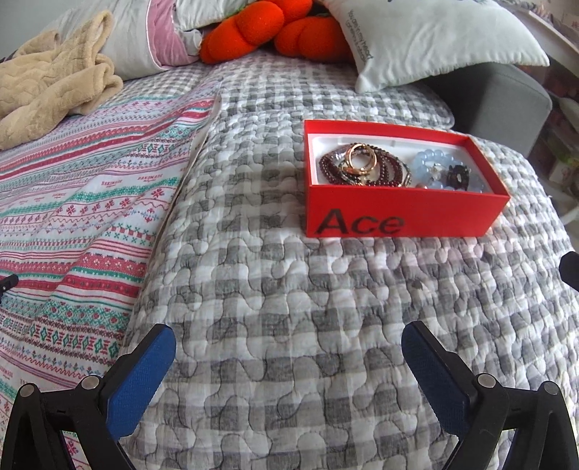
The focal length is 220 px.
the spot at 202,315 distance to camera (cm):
17.8
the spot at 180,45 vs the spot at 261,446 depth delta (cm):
44.9
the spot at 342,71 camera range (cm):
50.7
